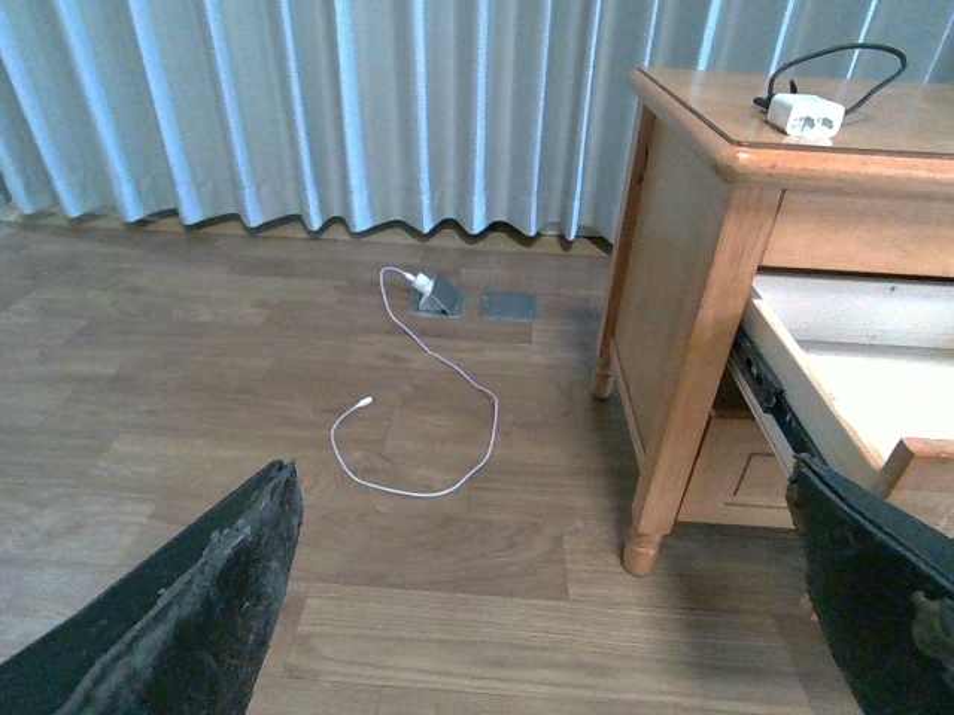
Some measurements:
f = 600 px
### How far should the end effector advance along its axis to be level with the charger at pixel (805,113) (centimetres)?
Approx. 38.3 centimetres.

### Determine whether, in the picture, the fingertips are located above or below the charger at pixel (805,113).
In the picture, the fingertips are below the charger at pixel (805,113).

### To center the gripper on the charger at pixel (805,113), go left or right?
It's right for the charger at pixel (805,113).

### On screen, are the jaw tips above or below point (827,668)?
The jaw tips appear above point (827,668) in the picture.

